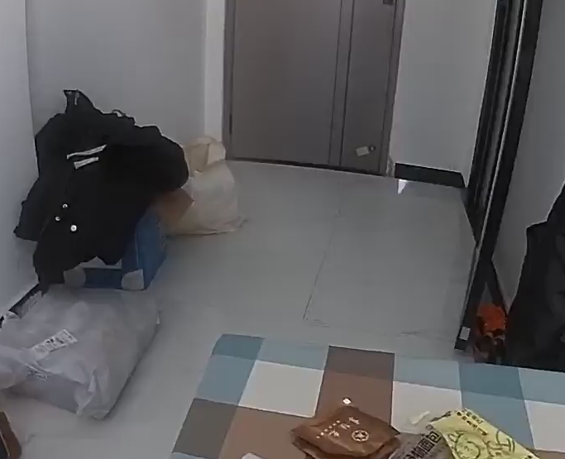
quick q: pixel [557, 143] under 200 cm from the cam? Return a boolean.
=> True
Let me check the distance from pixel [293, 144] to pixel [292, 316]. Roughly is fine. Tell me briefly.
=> approx 149 cm
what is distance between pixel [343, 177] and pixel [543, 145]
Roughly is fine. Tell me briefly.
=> Close to 149 cm.
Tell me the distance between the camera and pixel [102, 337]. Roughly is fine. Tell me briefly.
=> Roughly 100 cm from the viewpoint.
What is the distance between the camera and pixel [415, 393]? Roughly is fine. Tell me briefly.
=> Approximately 43 cm.
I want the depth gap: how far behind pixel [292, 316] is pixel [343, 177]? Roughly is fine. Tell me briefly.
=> Roughly 118 cm farther from the camera.
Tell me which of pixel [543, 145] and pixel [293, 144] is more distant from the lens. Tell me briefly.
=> Pixel [293, 144], it's more distant.
